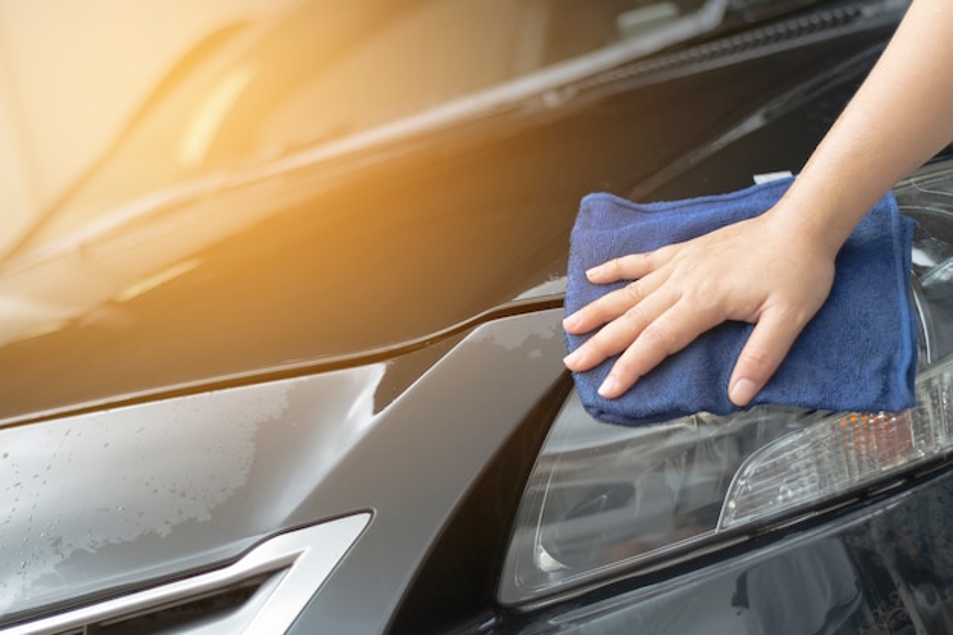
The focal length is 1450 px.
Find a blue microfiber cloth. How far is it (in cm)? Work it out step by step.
Position in the image: (818, 358)
Edge pixels: (568, 291), (915, 334)
Apparent size = √((915 − 568)² + (334 − 291)²) = 350 px
Physical size ≈ 22.5 cm
Depth = focal length × physical size / apparent size = 1450 × 22.5 / 350 = 93.2 cm
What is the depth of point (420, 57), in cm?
120.0
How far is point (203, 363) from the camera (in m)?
0.947
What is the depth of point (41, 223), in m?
1.116
